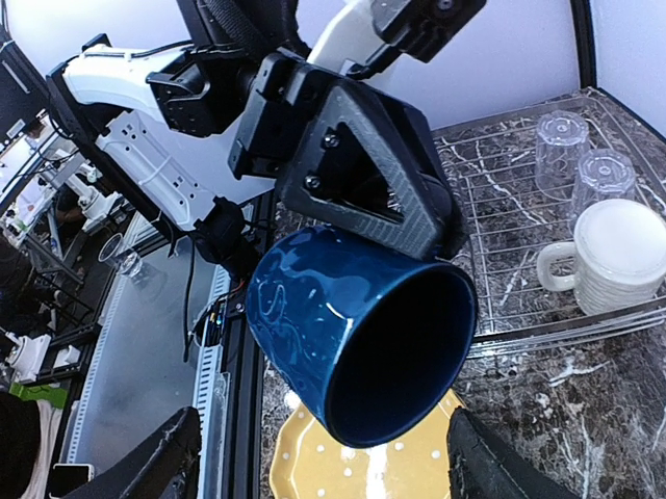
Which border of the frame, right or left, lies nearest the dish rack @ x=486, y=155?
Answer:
right
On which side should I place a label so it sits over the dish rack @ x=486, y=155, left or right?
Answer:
right
